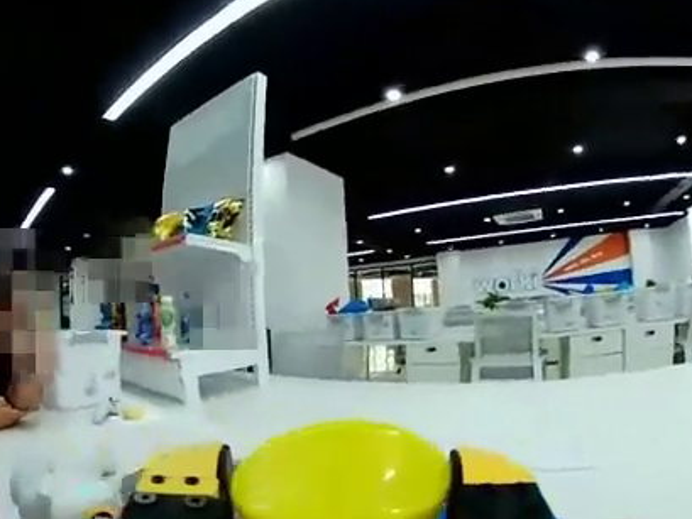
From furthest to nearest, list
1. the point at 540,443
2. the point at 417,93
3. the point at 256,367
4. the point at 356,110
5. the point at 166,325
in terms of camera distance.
the point at 356,110 > the point at 417,93 > the point at 256,367 > the point at 166,325 > the point at 540,443

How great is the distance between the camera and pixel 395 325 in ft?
8.704

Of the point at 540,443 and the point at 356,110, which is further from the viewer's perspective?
the point at 356,110

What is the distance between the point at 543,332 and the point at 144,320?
2286 millimetres

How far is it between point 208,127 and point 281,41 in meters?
1.161

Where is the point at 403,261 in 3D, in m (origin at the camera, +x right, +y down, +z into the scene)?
(0.904, 0.023, 5.550)

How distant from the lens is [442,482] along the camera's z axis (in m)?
0.082

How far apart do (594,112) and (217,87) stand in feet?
12.008

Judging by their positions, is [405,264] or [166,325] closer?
[166,325]

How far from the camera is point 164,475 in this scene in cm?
7.2

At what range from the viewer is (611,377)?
2.584ft

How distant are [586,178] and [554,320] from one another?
3.262m

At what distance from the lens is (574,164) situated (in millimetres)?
3944

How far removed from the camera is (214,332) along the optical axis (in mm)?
1242

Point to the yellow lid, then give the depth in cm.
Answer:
(342,486), 8.2 cm

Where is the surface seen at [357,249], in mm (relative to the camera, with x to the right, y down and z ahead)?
(185, -158, 5532)

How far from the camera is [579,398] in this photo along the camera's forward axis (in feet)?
2.281

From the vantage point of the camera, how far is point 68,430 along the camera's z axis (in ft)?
1.926
